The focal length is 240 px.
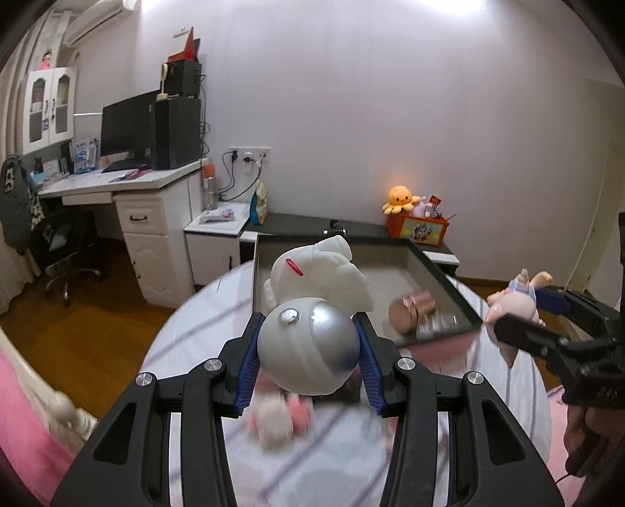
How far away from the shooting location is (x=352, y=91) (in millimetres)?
1075

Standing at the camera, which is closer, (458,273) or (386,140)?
(386,140)

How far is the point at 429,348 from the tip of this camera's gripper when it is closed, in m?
0.182

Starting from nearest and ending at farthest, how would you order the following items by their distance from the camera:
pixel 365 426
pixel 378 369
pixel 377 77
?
pixel 378 369 < pixel 365 426 < pixel 377 77

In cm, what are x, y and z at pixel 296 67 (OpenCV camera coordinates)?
(-5.6, -102.8, 101.3)

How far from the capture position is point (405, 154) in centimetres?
123.5

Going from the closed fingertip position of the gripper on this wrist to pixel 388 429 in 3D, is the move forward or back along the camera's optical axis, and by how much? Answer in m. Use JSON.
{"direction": "forward", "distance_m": 0.052}

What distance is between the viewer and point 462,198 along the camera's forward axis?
1.332 meters

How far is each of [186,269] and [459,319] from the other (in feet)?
4.119

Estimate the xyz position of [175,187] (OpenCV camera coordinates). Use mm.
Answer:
(-612, -327, 979)

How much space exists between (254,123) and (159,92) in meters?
0.585

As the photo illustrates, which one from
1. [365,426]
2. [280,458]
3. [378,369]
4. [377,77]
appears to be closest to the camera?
[378,369]

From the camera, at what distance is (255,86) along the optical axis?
107.1cm

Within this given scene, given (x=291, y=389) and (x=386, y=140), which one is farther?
(x=386, y=140)

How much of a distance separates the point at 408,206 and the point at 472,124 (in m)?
0.766

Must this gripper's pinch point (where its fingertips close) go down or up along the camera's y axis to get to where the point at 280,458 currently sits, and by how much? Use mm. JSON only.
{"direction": "down", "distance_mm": 141}

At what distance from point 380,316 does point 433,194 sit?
4.342ft

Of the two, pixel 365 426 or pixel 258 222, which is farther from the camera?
pixel 258 222

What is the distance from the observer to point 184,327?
270 mm

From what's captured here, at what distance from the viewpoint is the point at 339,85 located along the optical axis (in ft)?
3.481

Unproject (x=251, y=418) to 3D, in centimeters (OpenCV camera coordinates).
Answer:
(-5.1, 15.0, 18.1)

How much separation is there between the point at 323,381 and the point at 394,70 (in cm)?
149.8

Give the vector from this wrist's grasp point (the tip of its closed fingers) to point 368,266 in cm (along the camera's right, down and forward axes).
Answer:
(11.3, -1.6, 29.8)

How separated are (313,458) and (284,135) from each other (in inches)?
54.08

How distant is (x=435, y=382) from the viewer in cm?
6.5

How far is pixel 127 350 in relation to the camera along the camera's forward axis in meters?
0.894

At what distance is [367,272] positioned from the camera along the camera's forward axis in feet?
1.354
